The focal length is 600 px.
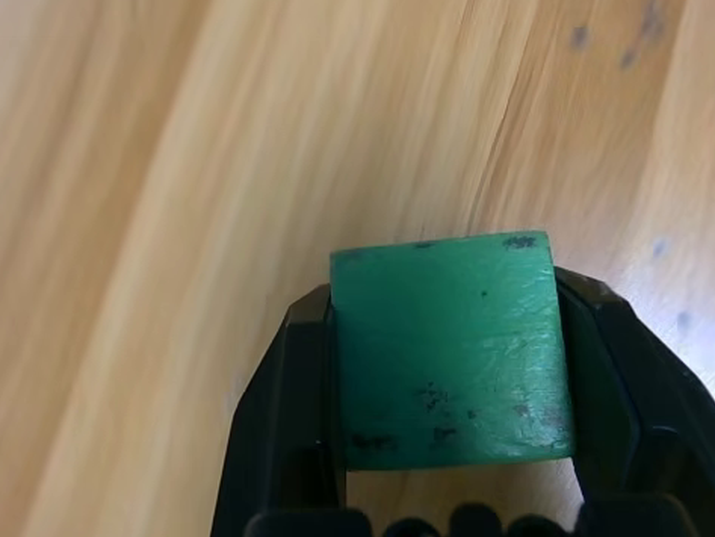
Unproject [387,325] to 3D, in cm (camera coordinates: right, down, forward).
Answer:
(0.5, 1.0, 10.8)

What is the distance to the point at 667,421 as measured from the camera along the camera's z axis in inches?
3.08

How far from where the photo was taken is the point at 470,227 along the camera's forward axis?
0.548 feet

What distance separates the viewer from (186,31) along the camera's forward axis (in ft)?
0.658

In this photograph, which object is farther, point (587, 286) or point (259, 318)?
point (259, 318)

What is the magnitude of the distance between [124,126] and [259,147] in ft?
0.160

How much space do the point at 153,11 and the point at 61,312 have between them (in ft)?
0.347

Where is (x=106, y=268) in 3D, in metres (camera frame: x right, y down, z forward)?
(-0.079, 0.000, 0.188)

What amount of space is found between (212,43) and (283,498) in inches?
6.47

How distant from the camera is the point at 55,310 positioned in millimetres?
188

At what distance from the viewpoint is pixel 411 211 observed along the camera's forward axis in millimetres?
172

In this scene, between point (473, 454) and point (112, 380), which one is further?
point (112, 380)

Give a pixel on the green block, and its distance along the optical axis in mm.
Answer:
(452,356), 106 mm

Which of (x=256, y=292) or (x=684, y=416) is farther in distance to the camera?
(x=256, y=292)

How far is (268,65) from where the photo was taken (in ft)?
0.627

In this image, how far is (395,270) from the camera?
0.362 ft

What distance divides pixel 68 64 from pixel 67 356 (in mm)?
101

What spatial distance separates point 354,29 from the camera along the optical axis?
7.38 inches
